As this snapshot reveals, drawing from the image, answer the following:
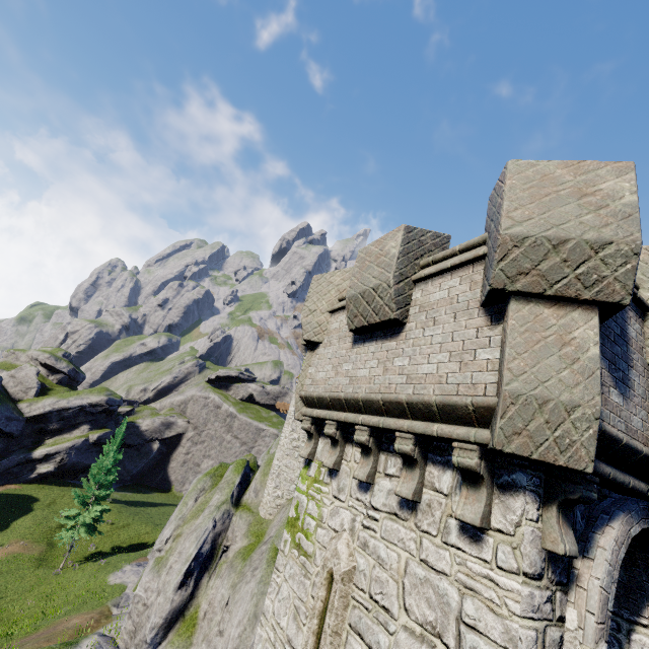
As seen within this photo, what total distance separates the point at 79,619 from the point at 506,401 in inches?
1169

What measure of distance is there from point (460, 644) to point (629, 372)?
3.73m

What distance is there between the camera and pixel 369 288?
19.4ft

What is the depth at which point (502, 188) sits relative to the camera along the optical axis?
4.15 m

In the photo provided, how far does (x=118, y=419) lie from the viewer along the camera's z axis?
51.9m

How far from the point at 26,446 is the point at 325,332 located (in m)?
55.6

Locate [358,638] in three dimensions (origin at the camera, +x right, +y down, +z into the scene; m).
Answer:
(0.46, 4.26, 4.41)

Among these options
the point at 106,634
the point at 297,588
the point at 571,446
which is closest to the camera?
the point at 571,446

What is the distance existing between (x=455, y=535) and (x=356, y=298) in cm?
395

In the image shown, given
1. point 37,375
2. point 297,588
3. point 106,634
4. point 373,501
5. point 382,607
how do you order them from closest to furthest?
point 382,607, point 373,501, point 297,588, point 106,634, point 37,375

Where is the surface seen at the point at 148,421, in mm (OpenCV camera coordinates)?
(-30701, 16899, 56625)

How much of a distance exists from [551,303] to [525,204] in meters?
1.22

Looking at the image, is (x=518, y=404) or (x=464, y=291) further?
(x=464, y=291)

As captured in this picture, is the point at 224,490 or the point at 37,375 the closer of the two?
the point at 224,490

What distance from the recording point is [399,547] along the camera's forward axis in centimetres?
445

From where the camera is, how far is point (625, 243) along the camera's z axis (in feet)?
11.3

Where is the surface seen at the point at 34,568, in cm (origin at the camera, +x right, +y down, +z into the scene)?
(-2704, 2278, 3031)

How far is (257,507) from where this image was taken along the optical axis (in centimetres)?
2128

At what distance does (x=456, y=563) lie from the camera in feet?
12.3

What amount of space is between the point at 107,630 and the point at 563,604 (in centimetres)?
2376

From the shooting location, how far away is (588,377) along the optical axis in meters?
3.31

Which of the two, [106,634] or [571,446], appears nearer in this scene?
[571,446]

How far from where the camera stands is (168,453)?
5950 cm
